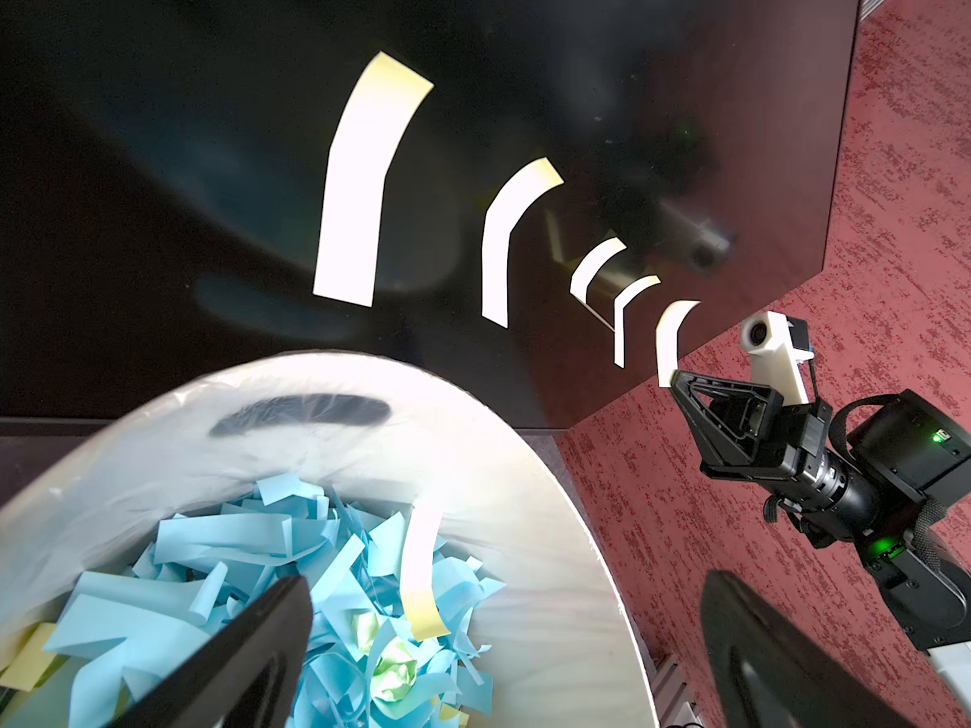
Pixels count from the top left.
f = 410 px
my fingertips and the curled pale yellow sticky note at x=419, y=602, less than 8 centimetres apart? no
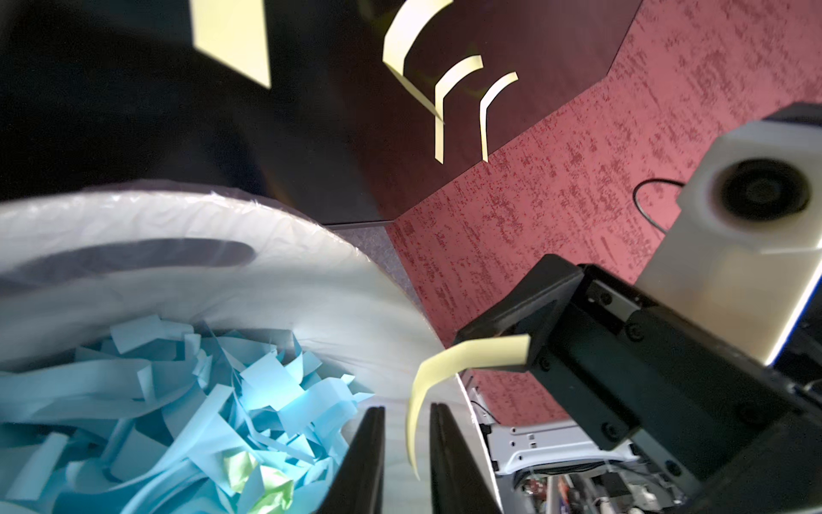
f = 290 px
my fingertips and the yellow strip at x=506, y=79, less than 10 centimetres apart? no
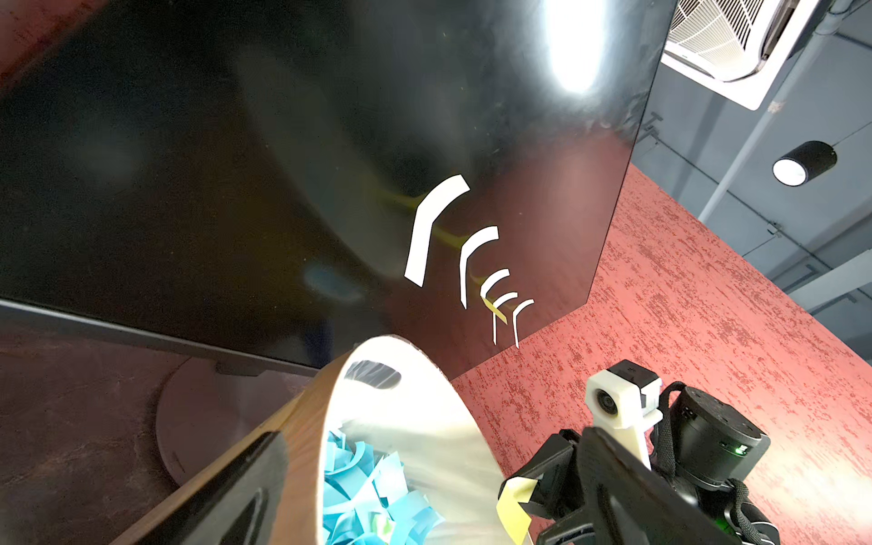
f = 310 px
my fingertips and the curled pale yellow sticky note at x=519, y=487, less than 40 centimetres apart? yes
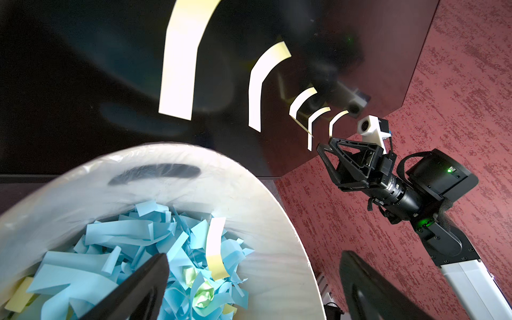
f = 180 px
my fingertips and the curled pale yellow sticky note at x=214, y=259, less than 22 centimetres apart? yes
